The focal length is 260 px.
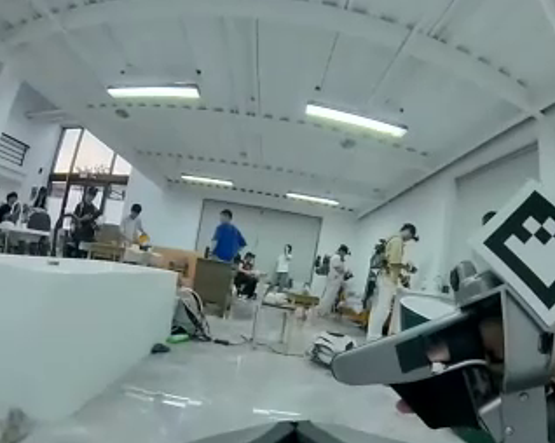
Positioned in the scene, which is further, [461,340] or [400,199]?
[400,199]

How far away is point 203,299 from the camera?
3.326 metres

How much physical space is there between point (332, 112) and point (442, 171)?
2138 mm

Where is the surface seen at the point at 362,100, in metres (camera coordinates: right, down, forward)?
(0.990, -1.506, 3.137)

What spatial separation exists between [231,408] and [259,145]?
4339mm

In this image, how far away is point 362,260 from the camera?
5569mm

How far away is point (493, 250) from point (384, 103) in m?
3.500

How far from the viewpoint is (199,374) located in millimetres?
1382

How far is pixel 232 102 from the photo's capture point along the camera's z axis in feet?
12.018

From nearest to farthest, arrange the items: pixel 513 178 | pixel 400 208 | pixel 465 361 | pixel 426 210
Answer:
pixel 465 361
pixel 513 178
pixel 426 210
pixel 400 208

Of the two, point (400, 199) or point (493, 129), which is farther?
point (400, 199)

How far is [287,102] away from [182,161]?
316.1 centimetres

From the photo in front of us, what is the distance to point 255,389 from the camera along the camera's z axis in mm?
1285

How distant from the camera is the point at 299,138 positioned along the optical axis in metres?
4.312

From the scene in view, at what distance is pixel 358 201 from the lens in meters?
5.638

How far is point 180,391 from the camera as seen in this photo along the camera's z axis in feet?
3.653

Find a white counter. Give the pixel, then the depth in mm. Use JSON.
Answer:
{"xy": [58, 325], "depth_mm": 736}

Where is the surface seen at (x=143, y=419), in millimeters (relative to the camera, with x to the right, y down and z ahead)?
(-566, 765, 810)
